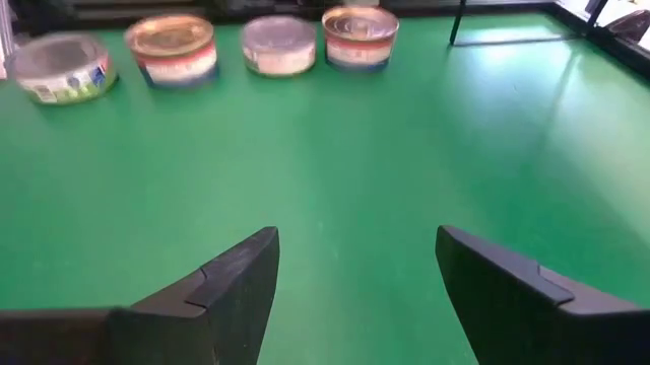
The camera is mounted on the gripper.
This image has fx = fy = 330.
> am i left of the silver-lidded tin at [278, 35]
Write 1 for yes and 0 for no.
0
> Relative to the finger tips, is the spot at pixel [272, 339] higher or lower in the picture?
Lower.
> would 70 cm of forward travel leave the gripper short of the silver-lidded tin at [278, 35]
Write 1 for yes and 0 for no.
0
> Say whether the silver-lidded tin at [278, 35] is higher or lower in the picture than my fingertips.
Higher.
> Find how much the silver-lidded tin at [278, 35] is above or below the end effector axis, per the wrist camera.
8.1 cm up.
